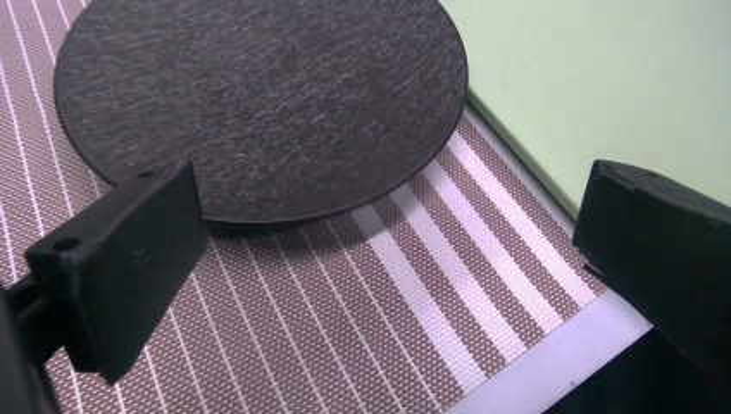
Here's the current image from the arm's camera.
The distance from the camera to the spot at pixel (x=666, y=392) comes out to 16.2 centimeters.
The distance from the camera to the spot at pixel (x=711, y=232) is 6.1 centimeters.
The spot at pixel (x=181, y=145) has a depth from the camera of 17.1 centimeters.
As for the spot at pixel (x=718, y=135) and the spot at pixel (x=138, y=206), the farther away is the spot at pixel (x=718, y=135).
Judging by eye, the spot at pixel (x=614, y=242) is 7.7 centimeters from the camera.
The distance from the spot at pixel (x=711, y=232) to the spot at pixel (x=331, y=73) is 18.0 centimeters.
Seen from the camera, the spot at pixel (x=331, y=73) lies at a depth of 20.5 centimeters.
